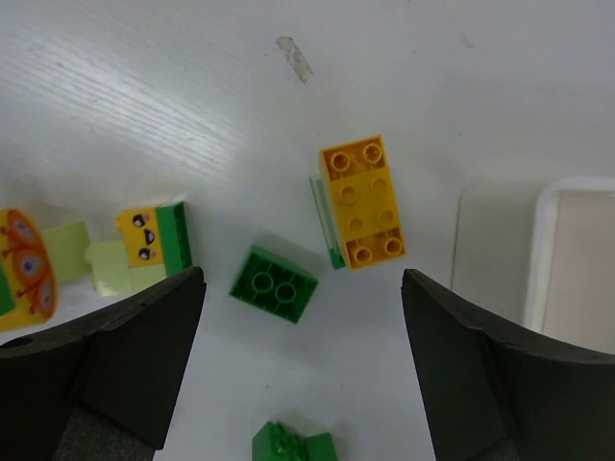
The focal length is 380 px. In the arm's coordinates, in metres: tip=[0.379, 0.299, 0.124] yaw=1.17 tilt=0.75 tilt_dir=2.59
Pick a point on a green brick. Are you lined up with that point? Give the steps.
Green brick: at (272, 283)
Going straight down, the gripper lands at: (285, 236)
Error right in the image ≈ -0.010 m
Error up in the image ≈ -0.026 m
Image right, in the arm's axes = (cos(yaw), sin(yaw)) = (cos(1.17), sin(1.17)) = (0.390, 0.921)
Image up, in the arm's axes = (-sin(yaw), cos(yaw)) = (-0.921, 0.390)
Move = error right · image right + error up · image up = -0.010 · (0.390, 0.921) + (-0.026) · (-0.921, 0.390) = (0.020, -0.019) m
New position = tip + move = (0.379, 0.299) + (0.020, -0.019) = (0.399, 0.280) m
Distance to move = √(0.020² + (-0.019)²) = 0.028 m
Lined up (within 0.02 m)? 0.028 ≥ 0.02, so no
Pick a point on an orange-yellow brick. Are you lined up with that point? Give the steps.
Orange-yellow brick: at (356, 173)
Going straight down, the gripper lands at: (285, 236)
Error right in the image ≈ 0.031 m
Error up in the image ≈ 0.041 m
Image right, in the arm's axes = (cos(yaw), sin(yaw)) = (cos(1.17), sin(1.17)) = (0.390, 0.921)
Image up, in the arm's axes = (-sin(yaw), cos(yaw)) = (-0.921, 0.390)
Move = error right · image right + error up · image up = 0.031 · (0.390, 0.921) + 0.041 · (-0.921, 0.390) = (-0.026, 0.045) m
New position = tip + move = (0.379, 0.299) + (-0.026, 0.045) = (0.353, 0.344) m
Distance to move = √((-0.026)² + 0.045²) = 0.052 m
Lined up (within 0.02 m)? 0.052 ≥ 0.02, so no
